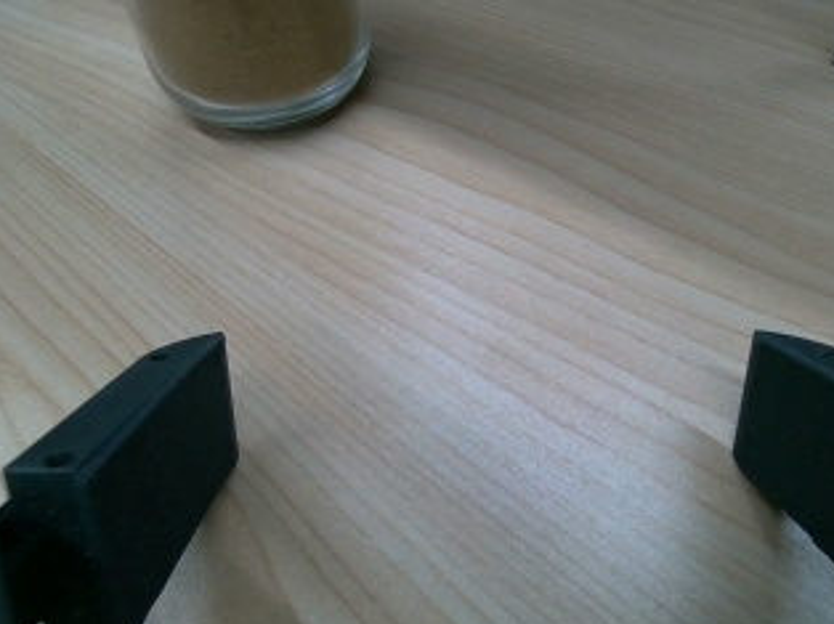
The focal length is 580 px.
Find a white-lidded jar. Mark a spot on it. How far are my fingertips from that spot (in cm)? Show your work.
Where the fingertips would meet: at (474, 362), depth ≈ 11.2 cm
White-lidded jar: at (253, 62), depth ≈ 18.6 cm
Forward = object depth - fingertip depth = 18.6 - 11.2 = 7.4 cm
Right of the fingertips ≈ -6.6 cm
Down from the fingertips ≈ -9.2 cm
Straight-line distance = sqrt(forward^2 + right^2 + down^2) = sqrt(7.4^2 + (-6.6)^2 + (-9.2)^2) = 13.5 cm
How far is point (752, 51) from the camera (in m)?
0.255
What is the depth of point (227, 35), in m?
0.178
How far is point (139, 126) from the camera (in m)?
0.214
